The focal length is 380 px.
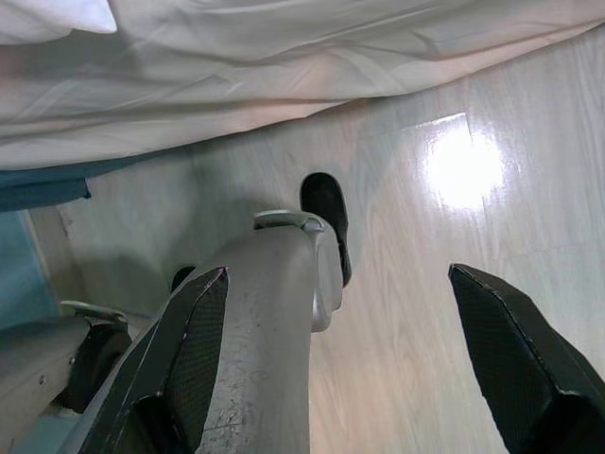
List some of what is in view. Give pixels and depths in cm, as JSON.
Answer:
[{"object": "floor", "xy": [416, 293], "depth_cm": 60.8}]

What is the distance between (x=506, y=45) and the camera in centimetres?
40.3

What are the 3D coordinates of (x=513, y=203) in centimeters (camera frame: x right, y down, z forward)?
(31.4, -2.4, 57.3)

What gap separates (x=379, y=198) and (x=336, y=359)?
11.09 inches

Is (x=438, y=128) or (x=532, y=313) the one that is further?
(x=438, y=128)

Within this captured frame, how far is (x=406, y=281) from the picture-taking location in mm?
608

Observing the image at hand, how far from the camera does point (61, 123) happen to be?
0.998 feet

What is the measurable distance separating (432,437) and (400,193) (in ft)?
1.385

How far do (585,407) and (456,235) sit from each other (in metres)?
0.557

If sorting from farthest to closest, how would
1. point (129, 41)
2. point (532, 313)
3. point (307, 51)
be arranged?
point (307, 51) > point (129, 41) > point (532, 313)

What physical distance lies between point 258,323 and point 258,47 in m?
0.189

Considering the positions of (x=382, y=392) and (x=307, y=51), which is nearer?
(x=307, y=51)

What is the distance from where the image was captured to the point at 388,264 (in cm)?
61.2

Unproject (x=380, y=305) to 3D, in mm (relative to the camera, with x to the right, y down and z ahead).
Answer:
(123, 140, 622)

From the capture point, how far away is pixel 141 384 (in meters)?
0.068

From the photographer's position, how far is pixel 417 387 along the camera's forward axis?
0.640 meters

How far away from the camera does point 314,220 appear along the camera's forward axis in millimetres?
465

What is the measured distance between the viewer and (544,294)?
589 millimetres
